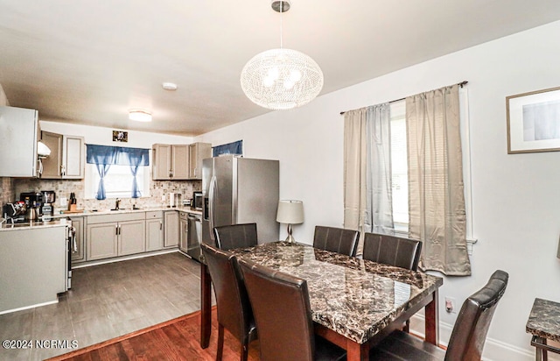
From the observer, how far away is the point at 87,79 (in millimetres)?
2770

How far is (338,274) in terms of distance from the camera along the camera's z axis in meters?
1.73

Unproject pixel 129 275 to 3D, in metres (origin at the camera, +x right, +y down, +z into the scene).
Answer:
(-2.28, 1.43, 4.02)

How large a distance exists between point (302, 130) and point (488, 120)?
199 centimetres

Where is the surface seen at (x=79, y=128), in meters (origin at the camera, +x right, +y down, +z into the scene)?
(-3.65, -0.95, 4.84)

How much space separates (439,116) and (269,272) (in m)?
2.03

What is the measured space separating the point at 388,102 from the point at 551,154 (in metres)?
1.29

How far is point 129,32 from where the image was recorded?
1945 mm

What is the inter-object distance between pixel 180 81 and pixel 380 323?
2.82 meters

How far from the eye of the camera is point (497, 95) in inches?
80.2

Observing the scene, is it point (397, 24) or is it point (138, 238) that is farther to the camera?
point (138, 238)

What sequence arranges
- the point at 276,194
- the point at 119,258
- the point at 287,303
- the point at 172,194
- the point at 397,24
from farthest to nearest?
the point at 172,194 → the point at 119,258 → the point at 276,194 → the point at 397,24 → the point at 287,303

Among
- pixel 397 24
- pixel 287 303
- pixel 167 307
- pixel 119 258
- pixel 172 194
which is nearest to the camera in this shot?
pixel 287 303

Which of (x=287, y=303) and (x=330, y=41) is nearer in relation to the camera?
(x=287, y=303)

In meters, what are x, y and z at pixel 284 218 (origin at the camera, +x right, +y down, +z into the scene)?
(0.06, 0.48, 3.34)

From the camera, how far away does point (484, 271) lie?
2098mm

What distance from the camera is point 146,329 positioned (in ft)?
8.32

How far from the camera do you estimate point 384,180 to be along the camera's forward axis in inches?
105

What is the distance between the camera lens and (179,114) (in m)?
4.19

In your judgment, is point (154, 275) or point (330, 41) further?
point (154, 275)

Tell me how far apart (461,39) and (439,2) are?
0.61m

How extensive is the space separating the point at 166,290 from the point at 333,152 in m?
2.76

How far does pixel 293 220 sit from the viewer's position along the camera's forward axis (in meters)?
3.32
